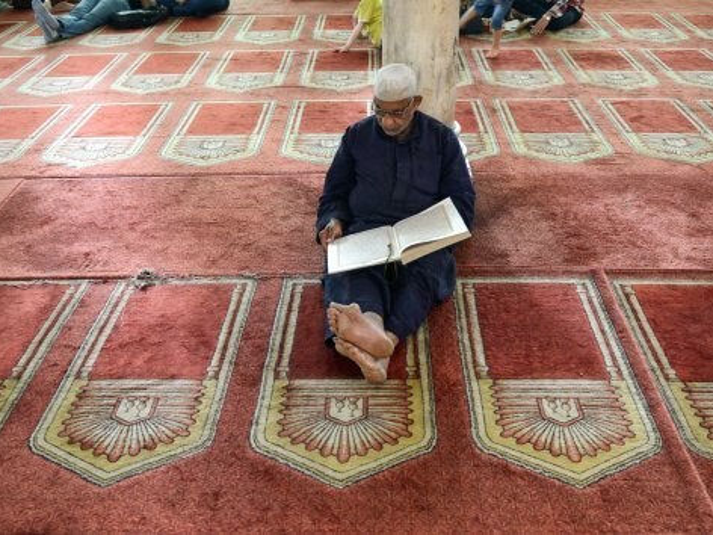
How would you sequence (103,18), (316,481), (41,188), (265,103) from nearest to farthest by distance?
(316,481) → (41,188) → (265,103) → (103,18)

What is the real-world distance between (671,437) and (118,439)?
1.77m

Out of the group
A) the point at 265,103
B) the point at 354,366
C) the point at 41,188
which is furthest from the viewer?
the point at 265,103

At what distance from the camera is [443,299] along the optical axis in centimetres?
256

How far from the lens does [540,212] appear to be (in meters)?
3.27

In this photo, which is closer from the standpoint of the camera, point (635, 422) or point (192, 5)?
point (635, 422)

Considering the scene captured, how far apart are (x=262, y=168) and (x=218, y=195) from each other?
1.29 feet

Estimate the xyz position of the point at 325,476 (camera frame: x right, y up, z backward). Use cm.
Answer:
(-9, -63, -194)

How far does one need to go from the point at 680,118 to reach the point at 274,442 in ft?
12.1

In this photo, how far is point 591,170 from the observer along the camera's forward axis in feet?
12.1

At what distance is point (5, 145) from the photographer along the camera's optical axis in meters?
4.14

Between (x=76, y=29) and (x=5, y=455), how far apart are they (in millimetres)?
5588

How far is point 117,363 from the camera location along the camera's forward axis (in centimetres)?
238

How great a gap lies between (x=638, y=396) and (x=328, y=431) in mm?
1060

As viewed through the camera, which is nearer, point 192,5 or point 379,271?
point 379,271

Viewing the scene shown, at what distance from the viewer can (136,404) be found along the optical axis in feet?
7.23

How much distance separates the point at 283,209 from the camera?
3.35m

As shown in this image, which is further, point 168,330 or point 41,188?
point 41,188

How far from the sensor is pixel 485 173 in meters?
3.67

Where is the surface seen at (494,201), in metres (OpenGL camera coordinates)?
(0.73, 0.34, -3.37)

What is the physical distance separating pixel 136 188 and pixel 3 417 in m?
1.71

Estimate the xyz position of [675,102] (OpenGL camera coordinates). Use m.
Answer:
(2.28, 1.18, -4.60)

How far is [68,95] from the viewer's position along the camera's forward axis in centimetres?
495
